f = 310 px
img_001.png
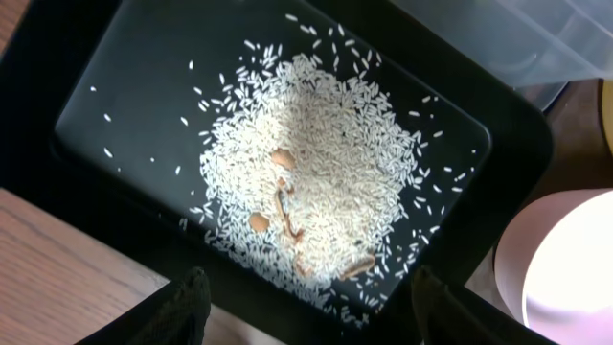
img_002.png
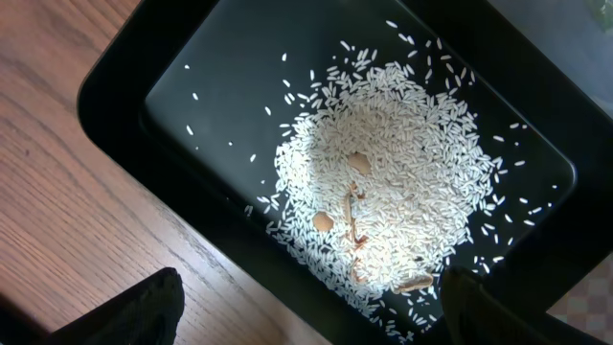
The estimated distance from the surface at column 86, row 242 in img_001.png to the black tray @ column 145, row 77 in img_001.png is 11.8 cm.
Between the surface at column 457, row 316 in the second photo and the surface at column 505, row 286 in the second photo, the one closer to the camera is the surface at column 457, row 316 in the second photo.
